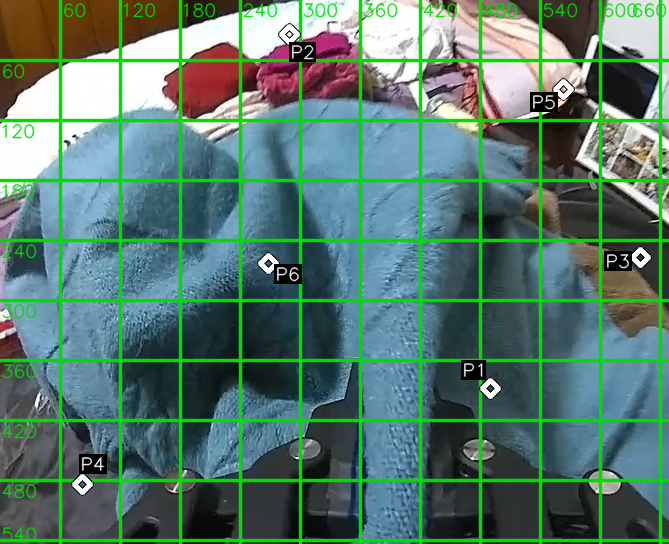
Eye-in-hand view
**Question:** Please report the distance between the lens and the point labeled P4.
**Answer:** 218 mm.

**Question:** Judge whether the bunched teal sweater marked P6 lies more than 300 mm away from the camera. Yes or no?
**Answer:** No.

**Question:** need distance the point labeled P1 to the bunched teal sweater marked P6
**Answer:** 107 mm.

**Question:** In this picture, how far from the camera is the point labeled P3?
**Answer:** 294 mm.

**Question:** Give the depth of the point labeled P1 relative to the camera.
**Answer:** 161 mm.

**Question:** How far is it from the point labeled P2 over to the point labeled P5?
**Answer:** 936 mm.

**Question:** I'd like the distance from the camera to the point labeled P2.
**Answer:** 1234 mm.

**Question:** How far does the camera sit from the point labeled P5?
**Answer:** 761 mm.

